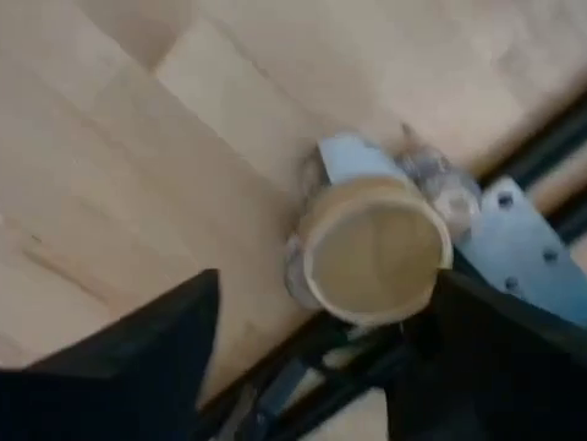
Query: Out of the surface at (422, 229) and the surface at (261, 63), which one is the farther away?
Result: surface at (261, 63)
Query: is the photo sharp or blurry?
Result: pretty blurry
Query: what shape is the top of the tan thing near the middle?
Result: round
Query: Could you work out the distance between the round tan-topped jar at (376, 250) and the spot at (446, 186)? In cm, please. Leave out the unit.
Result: 7.1
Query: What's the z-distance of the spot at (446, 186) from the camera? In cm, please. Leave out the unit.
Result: 19.8
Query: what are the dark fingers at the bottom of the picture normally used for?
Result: gripping and picking things up
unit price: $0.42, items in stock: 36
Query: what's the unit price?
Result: $0.42
